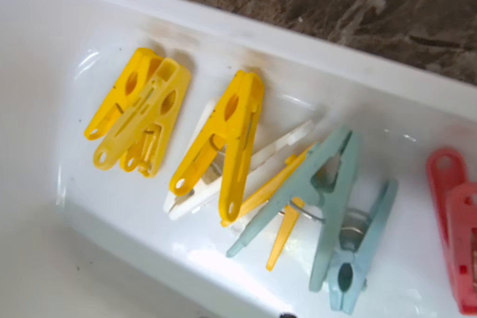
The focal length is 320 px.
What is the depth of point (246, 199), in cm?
13.9
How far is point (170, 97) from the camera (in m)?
0.147
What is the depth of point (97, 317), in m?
0.175
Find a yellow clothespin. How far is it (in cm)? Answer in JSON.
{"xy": [146, 117], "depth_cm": 14.0}
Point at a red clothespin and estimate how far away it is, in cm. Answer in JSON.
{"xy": [463, 201], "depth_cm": 9.7}
